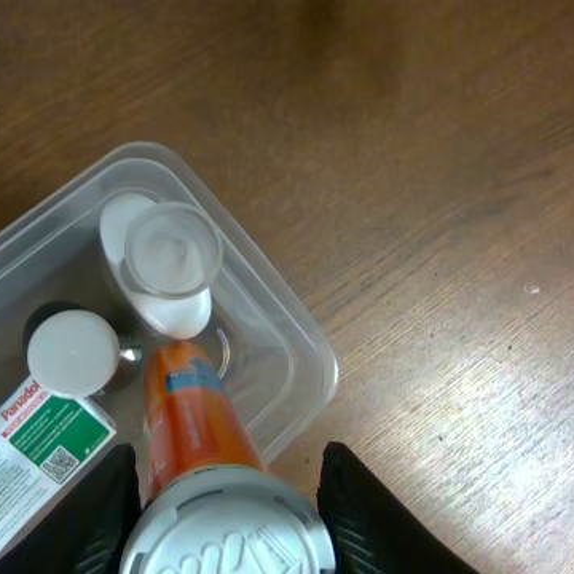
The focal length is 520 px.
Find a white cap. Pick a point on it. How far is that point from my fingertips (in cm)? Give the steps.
Where the fingertips would meet: at (229, 471), depth: about 9.5 cm
White cap: at (75, 343), depth: about 17.5 cm
Forward = object depth - fingertip depth = 17.5 - 9.5 = 8.0 cm
Right of the fingertips: about -5.3 cm
Down from the fingertips: about -1.5 cm
Straight-line distance = sqrt(forward^2 + right^2 + down^2) = sqrt(8.0^2 + (-5.3)^2 + (-1.5)^2) = 9.7 cm
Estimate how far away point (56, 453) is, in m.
0.25
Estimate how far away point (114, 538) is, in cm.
7.6
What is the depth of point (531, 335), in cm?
35.1
